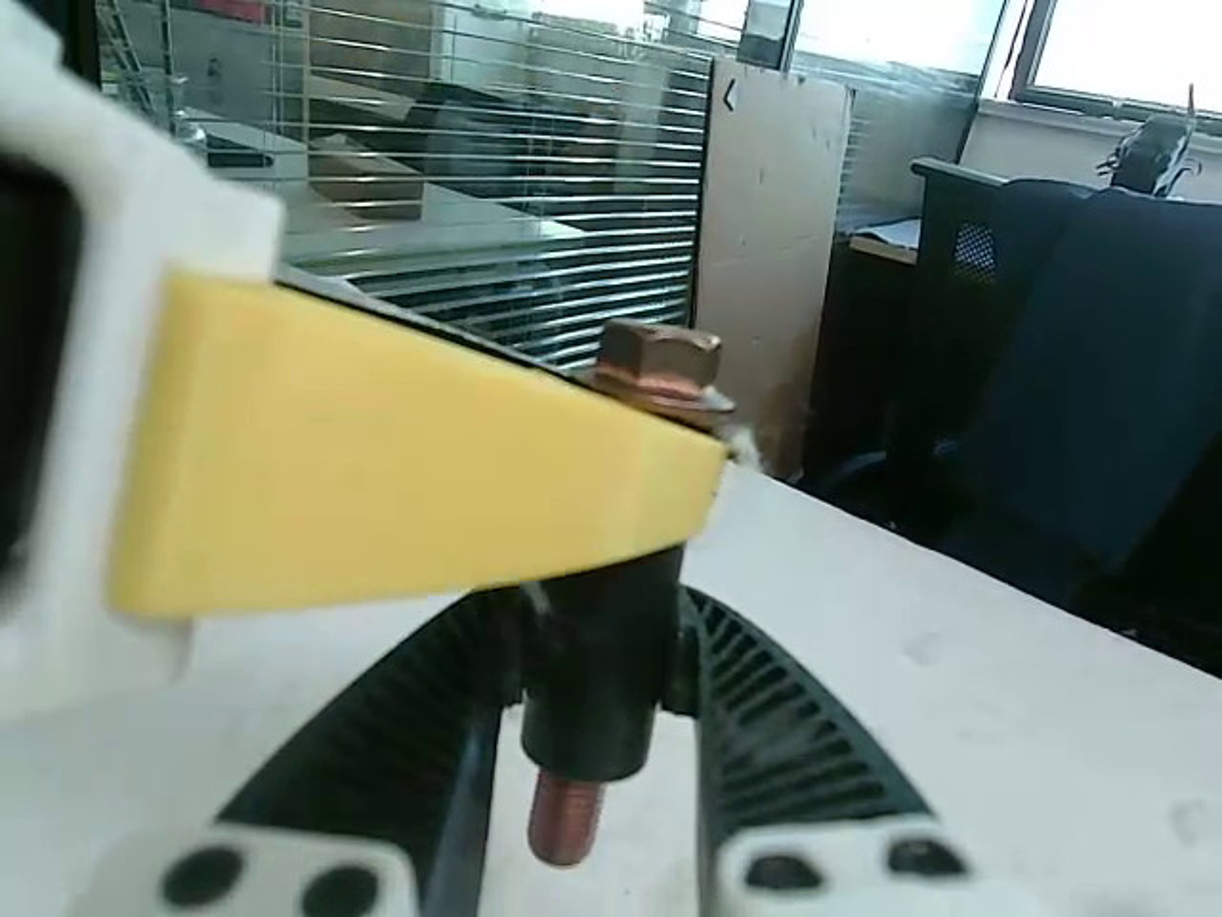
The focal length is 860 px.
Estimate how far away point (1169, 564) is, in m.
0.551
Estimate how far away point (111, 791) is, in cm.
25.7
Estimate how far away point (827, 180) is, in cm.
132.9
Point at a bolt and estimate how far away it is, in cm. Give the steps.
Location: (566, 807)
Edges: (531, 814), (596, 829)
Size in the image = √((596 - 531)² + (829 - 814)²) = 67 px
True size ≈ 1.0 cm
Depth = focal length × true size / size in the image = 860 × 1.0 / 67 = 12.8 cm
